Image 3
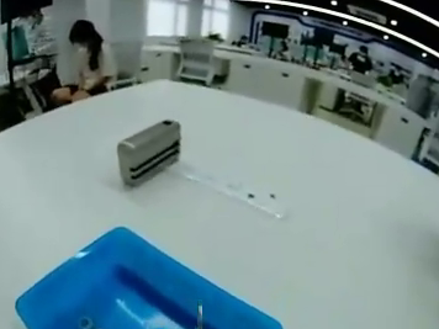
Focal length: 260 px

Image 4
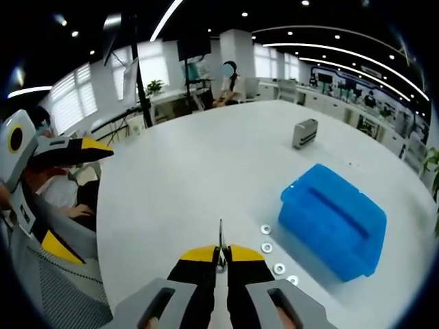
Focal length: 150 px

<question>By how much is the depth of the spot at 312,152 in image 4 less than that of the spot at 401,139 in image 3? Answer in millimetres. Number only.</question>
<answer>1531</answer>
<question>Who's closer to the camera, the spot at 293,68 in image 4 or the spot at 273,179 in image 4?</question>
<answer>spot at 273,179 in image 4</answer>
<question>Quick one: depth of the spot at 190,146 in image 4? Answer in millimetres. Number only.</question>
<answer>389</answer>
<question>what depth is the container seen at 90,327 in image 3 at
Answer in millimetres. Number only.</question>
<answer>165</answer>
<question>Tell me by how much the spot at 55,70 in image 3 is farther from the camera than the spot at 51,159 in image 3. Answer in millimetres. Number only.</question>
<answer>1562</answer>
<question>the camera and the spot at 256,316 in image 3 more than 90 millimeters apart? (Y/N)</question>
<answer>Y</answer>
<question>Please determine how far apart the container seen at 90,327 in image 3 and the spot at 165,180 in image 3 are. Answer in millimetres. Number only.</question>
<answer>244</answer>
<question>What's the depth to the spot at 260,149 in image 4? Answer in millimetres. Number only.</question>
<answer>350</answer>
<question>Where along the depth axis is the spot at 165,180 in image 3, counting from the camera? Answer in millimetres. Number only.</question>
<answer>382</answer>
